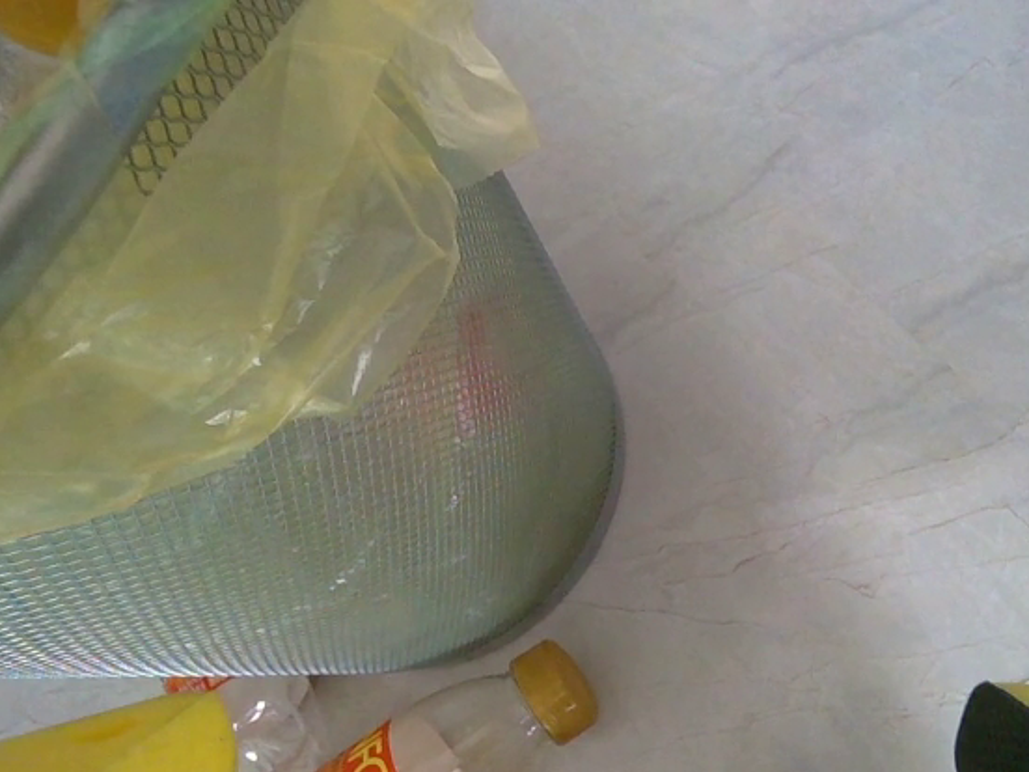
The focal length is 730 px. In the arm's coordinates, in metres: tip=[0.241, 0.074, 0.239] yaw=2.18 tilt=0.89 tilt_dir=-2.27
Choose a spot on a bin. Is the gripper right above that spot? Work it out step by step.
Bin: pixel (371, 523)
Going straight down, the gripper lands at: (773, 741)
Error right in the image: about -0.083 m
Error up in the image: about 0.054 m
Image right, in the arm's axes = (cos(yaw), sin(yaw)) = (cos(2.18), sin(2.18)) = (-0.572, 0.820)
Image up, in the arm's axes = (-sin(yaw), cos(yaw)) = (-0.820, -0.572)
Move = error right * image right + error up * image up = -0.083 * (-0.572, 0.820) + 0.054 * (-0.820, -0.572) = (0.003, -0.099) m
Target = tip + move = (0.241, 0.074) + (0.003, -0.099) = (0.244, -0.025) m
Length of the move = sqrt(0.003^2 + (-0.099)^2) = 0.099 m
Lined up (within 0.02 m)? 0.099 >= 0.02, so no
